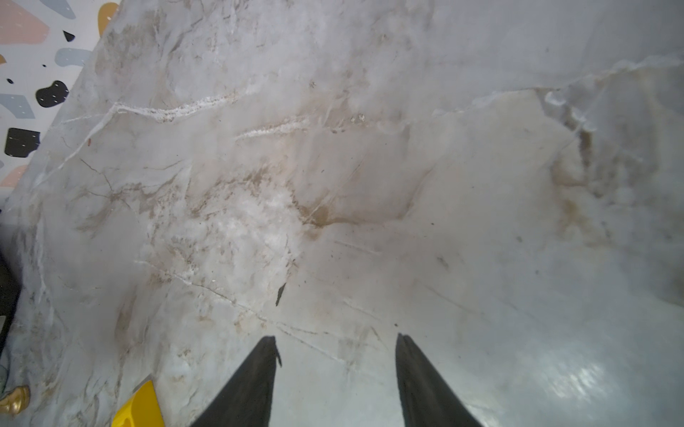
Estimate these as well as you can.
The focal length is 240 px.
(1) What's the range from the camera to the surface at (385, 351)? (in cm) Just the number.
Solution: 13.2
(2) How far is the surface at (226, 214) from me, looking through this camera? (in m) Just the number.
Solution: 0.191
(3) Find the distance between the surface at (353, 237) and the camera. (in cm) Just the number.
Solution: 14.6
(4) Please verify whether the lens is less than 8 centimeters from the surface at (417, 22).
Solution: no
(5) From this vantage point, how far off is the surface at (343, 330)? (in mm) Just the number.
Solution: 143
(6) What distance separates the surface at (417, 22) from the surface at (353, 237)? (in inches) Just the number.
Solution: 4.9
